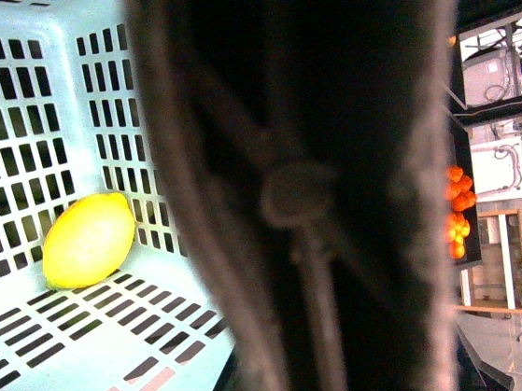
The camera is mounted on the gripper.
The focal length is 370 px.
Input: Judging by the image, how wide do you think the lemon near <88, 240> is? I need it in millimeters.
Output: approximately 73 millimeters
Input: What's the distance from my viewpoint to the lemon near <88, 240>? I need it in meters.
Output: approximately 0.302 meters
